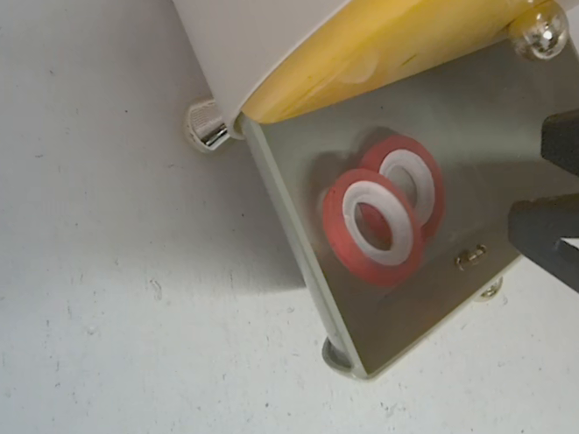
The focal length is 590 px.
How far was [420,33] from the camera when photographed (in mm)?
168

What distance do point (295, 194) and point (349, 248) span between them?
3.1 centimetres

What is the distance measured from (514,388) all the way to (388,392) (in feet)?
0.344

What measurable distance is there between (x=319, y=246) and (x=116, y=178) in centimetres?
9.4

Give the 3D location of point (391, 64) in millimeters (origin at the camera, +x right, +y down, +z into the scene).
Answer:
(36, -49, 193)

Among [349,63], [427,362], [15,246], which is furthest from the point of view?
[427,362]

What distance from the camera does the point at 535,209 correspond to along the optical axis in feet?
0.614

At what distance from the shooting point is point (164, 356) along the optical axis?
0.262m

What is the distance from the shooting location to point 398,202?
0.878 ft

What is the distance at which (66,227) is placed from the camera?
24.7cm

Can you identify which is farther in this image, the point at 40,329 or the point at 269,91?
the point at 40,329

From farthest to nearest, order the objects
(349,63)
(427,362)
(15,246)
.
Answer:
1. (427,362)
2. (15,246)
3. (349,63)

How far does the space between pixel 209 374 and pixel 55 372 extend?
0.209 ft

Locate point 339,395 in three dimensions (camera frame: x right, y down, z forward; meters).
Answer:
(0.026, 0.081, 0.309)

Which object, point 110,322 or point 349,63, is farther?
point 110,322

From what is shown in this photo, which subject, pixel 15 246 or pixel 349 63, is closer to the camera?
pixel 349 63

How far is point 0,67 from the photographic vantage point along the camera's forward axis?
0.240 meters

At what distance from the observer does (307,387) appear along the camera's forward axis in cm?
29.9

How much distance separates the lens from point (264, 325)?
0.290 metres

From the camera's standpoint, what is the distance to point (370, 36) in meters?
0.147

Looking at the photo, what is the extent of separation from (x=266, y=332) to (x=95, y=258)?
87mm

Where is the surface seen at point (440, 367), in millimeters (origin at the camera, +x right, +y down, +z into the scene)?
(88, 78, 350)
